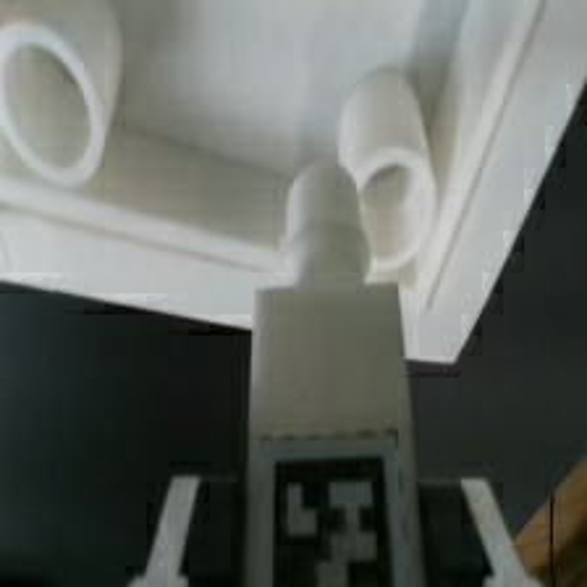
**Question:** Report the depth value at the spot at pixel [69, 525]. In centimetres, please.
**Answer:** The camera is 31.5 centimetres from the spot at pixel [69, 525].

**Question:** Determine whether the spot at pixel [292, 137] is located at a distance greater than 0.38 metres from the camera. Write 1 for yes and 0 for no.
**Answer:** 0

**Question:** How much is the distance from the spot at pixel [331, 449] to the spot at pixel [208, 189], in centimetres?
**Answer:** That's roughly 10.7 centimetres.

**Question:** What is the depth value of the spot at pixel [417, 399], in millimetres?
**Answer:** About 249 millimetres from the camera.

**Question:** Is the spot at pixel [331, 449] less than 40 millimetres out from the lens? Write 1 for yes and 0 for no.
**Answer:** 0

